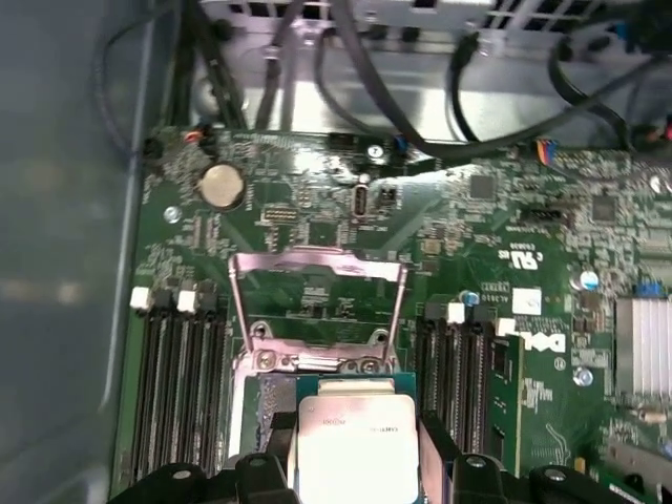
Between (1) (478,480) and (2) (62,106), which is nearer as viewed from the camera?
(1) (478,480)

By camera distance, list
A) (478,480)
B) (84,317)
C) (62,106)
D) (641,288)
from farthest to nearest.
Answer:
(641,288)
(84,317)
(62,106)
(478,480)

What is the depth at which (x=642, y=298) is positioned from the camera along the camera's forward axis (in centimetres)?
18.4

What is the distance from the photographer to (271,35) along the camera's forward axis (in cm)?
22.2

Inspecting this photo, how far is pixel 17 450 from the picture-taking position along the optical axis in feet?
0.441

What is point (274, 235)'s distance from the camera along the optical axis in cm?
19.7

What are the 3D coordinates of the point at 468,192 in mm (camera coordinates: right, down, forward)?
(64, -30, 198)

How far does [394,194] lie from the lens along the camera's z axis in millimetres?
193

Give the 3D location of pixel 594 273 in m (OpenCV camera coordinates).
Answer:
(0.116, 0.008, 0.184)

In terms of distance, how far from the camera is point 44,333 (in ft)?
0.469

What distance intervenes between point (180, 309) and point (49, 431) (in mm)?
62

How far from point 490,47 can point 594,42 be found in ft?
0.175

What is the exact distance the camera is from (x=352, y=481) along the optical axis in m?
0.144

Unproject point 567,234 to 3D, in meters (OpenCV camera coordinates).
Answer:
(0.110, -0.010, 0.195)

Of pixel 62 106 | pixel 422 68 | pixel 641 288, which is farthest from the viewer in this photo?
pixel 422 68

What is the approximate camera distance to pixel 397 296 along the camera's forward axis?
18.7cm

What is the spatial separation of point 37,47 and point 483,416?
21.8 cm

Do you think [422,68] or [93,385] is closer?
[93,385]

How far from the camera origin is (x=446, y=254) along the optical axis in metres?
0.195

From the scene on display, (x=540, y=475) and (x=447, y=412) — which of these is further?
(x=447, y=412)

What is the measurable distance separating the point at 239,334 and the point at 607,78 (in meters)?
0.229

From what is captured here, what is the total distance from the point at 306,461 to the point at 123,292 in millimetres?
112

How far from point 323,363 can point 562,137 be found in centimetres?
16.4
